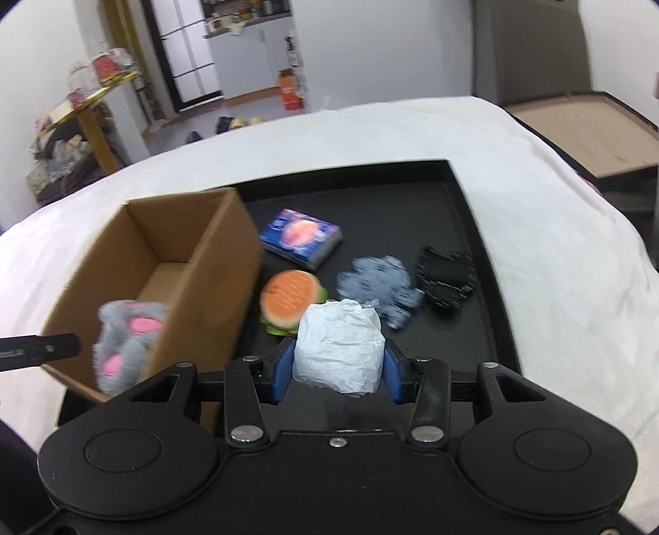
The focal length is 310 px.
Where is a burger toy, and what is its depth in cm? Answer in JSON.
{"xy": [288, 296], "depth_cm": 25.3}
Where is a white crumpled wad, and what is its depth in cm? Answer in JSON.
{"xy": [338, 350], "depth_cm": 11.9}
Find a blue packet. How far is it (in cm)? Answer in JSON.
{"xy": [301, 238], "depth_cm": 30.6}
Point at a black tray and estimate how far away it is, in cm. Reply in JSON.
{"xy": [473, 230], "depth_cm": 29.0}
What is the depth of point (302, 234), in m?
0.309
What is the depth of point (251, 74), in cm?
222.7
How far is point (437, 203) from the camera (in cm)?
34.5
